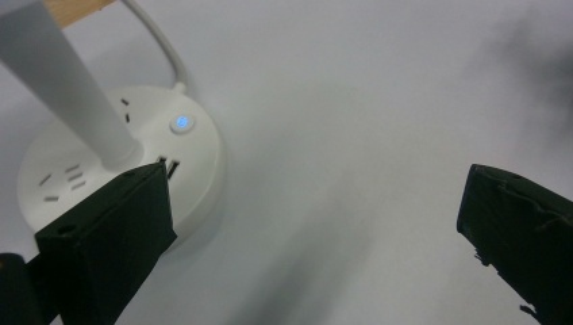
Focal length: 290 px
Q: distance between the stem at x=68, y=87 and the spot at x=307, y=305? 16.1 cm.
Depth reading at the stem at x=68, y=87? 11.8 cm.
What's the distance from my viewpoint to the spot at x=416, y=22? 30.9 cm.
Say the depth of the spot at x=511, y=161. 22.9 cm.
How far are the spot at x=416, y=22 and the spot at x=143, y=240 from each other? 33.7 cm.
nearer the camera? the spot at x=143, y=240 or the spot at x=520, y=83 The spot at x=143, y=240.
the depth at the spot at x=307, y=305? 17.1 cm.
